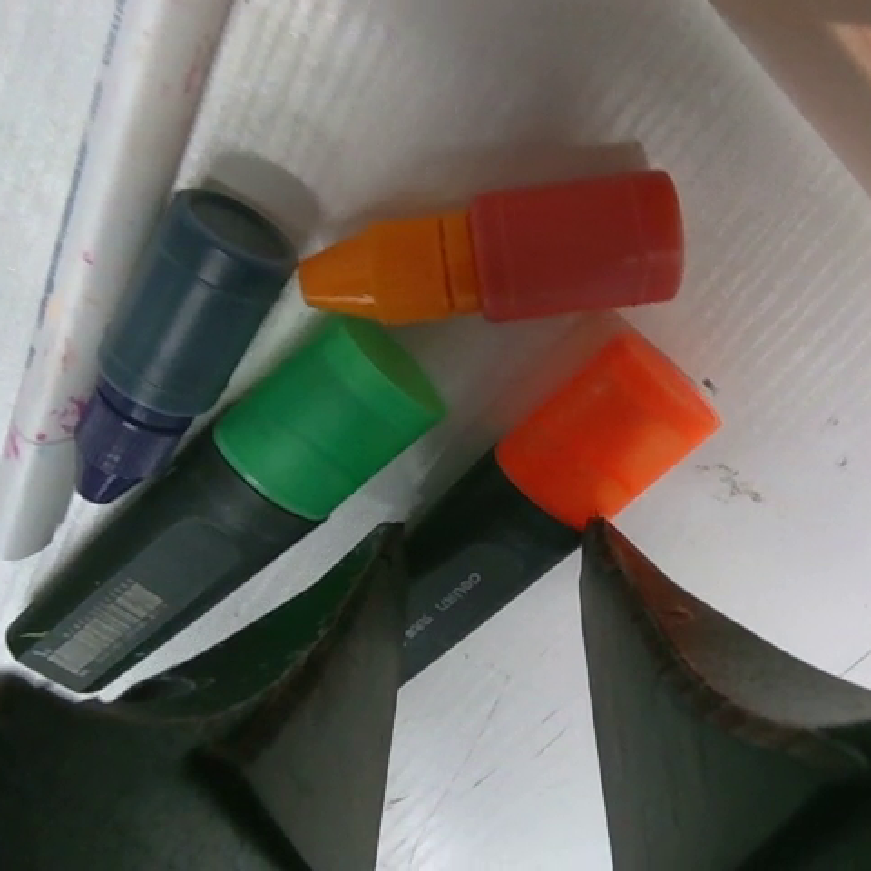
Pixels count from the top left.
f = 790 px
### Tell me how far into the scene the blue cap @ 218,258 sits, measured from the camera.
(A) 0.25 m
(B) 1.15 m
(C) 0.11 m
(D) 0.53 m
C

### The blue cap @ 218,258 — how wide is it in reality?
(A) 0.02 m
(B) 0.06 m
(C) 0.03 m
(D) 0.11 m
A

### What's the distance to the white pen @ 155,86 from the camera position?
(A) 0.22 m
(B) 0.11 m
B

